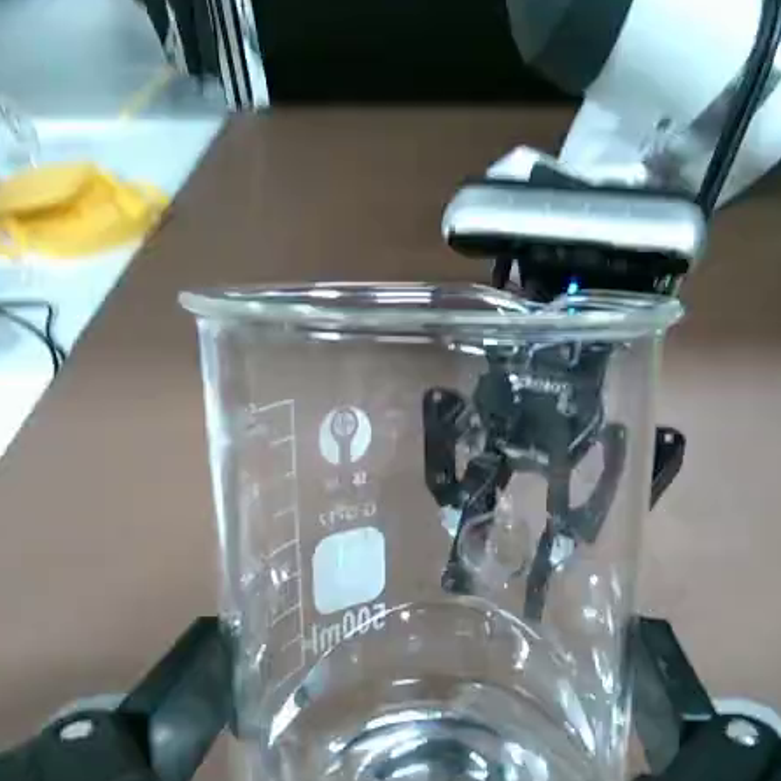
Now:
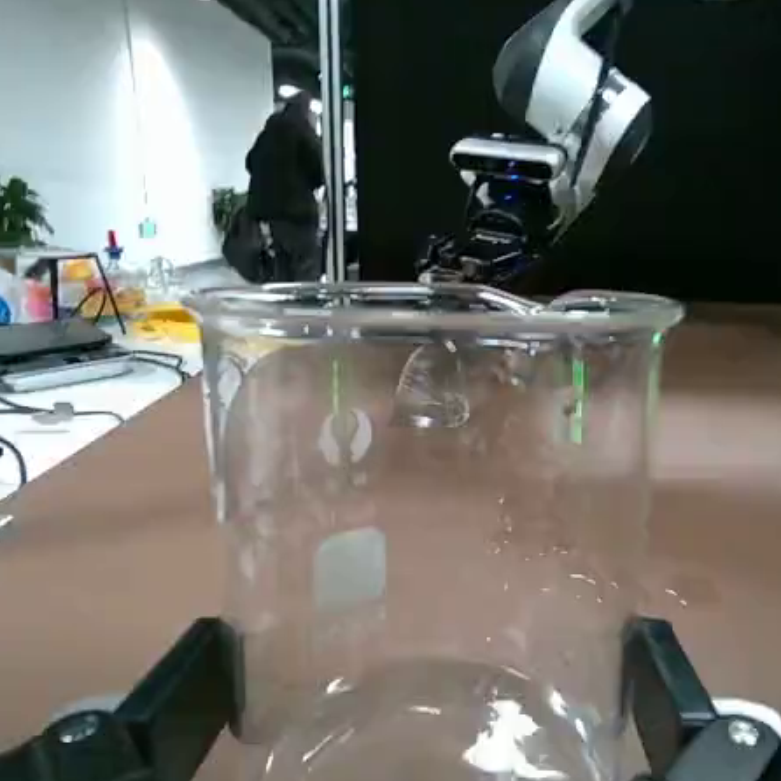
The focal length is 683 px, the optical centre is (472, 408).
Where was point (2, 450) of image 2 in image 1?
out of view
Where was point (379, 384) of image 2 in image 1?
moved
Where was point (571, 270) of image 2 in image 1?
[528, 74]
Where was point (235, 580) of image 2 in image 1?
moved
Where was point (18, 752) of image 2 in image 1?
on the gripper
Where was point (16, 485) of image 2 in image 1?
out of view
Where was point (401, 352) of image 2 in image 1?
moved
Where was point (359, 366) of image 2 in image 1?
moved
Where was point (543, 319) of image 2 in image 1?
moved
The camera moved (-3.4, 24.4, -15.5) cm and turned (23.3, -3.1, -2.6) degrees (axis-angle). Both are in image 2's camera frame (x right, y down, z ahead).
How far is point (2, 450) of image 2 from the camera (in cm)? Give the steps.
Same point in image 1: out of view, so can't triangulate
Depth by eye ~ 56.1 cm
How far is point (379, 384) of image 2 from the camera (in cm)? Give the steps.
Same point in image 1: it moved, so can't triangulate
Depth by eye ~ 14.6 cm
